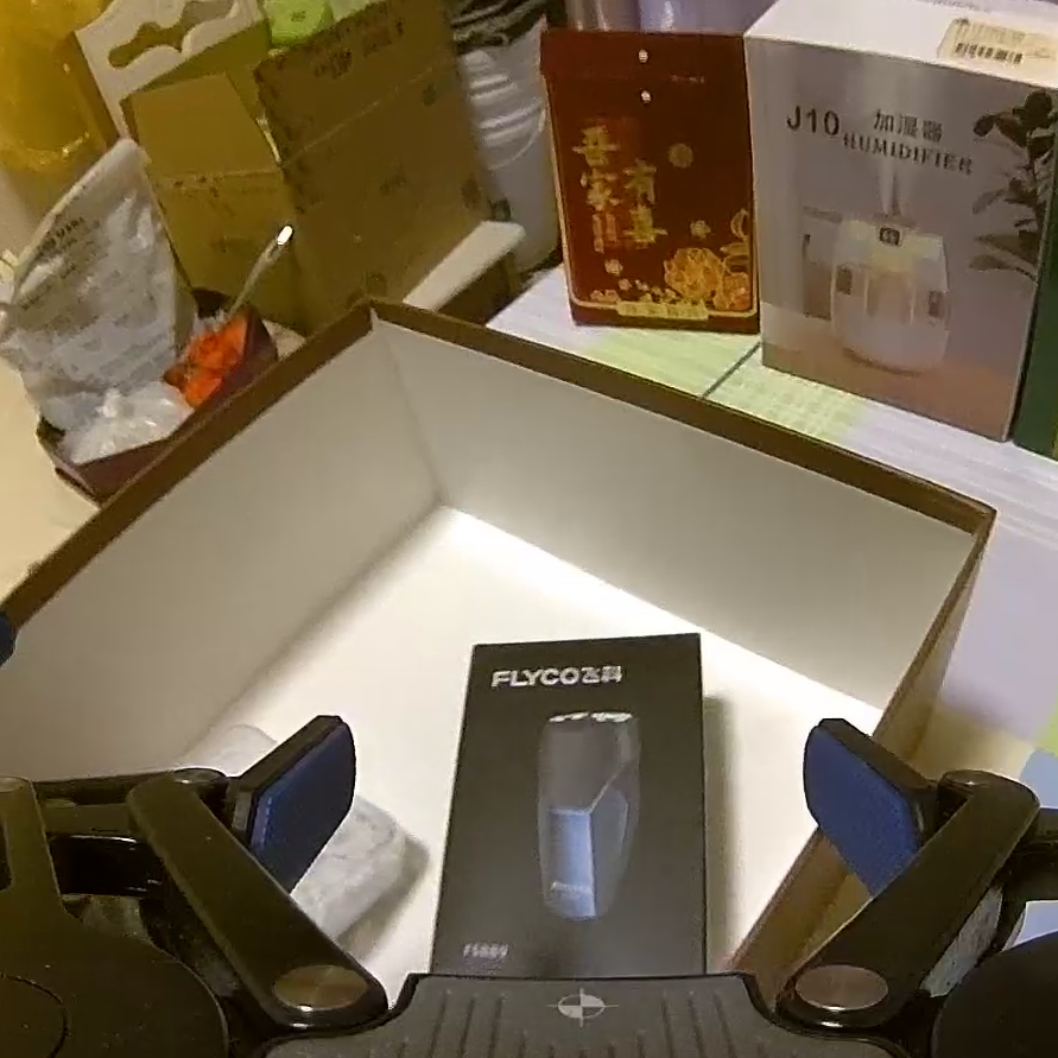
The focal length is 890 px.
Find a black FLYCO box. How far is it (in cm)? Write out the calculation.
Location: (578, 804)
Edges: (451, 806), (703, 806)
Size in pixels = 703 - 451 = 252 px
True size ≈ 7.5 cm
Distance from the camera = focal length × true size / size in pixels = 890 × 7.5 / 252 = 26.5 cm
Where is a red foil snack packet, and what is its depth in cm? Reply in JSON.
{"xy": [644, 112], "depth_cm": 38.5}
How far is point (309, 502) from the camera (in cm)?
34.3
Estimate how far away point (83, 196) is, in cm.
82.9
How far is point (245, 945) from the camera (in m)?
0.06
